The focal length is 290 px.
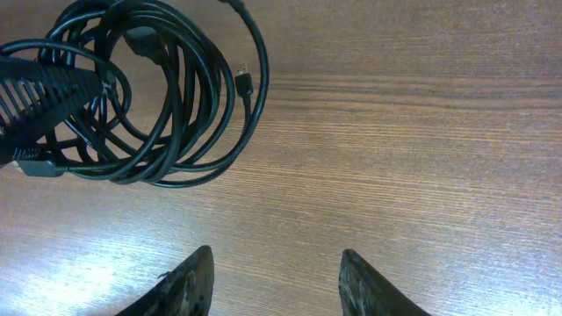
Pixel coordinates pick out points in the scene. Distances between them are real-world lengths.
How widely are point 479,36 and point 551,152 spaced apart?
116 mm

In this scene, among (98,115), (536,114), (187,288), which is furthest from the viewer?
(536,114)

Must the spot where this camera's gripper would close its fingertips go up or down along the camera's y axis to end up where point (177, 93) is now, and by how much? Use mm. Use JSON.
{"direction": "up", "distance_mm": 71}

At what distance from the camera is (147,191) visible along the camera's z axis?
0.34 meters

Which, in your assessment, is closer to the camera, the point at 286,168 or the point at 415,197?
the point at 415,197

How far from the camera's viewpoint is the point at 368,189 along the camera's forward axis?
10.48 inches

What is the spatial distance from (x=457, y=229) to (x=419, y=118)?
4.00 inches

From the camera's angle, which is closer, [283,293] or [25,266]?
[283,293]

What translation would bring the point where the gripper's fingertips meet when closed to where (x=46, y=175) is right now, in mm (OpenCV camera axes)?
(-147, -24, 84)

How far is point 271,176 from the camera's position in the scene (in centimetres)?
29.6

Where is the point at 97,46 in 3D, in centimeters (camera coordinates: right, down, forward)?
(-11.6, -7.1, 18.1)

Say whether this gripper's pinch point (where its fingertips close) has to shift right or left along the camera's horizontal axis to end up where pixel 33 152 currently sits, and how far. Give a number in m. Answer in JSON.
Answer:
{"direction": "left", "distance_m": 0.147}

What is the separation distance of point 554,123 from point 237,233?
297 mm

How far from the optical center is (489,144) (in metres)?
0.24

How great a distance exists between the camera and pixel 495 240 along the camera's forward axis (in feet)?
0.76

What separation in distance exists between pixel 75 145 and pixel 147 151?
0.231 feet

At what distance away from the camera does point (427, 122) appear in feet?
0.85

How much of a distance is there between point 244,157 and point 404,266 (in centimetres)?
18.5

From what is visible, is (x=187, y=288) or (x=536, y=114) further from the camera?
(x=536, y=114)

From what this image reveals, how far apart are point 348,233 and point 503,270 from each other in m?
0.12

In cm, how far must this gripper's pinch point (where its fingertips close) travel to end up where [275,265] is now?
20.1

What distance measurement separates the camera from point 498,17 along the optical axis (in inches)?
9.98

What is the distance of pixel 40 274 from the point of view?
0.37 metres

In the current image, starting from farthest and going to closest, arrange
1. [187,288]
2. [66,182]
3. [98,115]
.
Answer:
[66,182]
[98,115]
[187,288]

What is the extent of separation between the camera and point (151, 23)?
6.41 inches

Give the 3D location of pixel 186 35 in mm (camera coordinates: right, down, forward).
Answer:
(-52, -69, 160)

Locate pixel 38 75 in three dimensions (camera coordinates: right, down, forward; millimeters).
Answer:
(-145, -49, 170)
